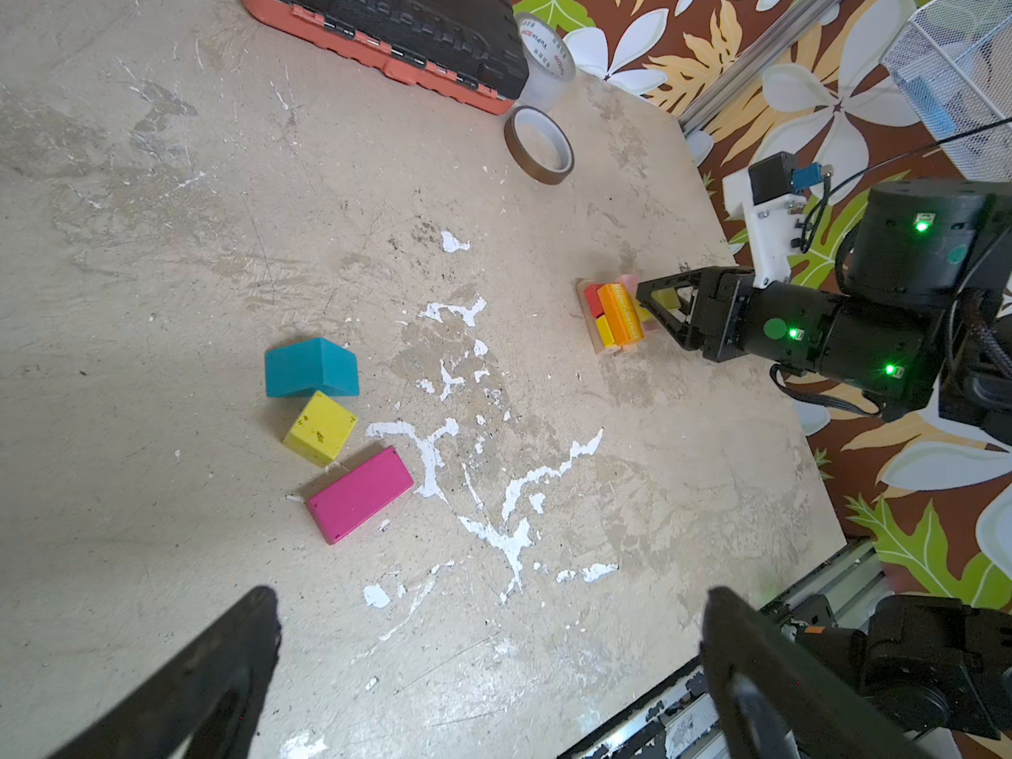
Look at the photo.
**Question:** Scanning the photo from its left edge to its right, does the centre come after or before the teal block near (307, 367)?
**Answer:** after

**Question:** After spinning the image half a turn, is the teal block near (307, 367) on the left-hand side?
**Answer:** no

